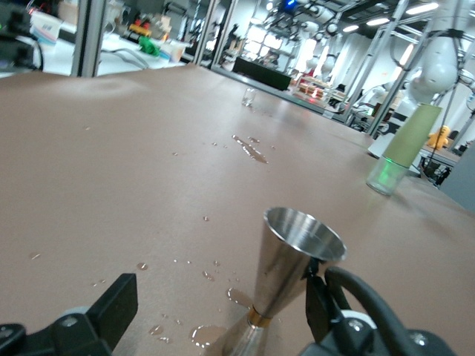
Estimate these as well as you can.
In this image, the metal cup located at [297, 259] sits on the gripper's right.
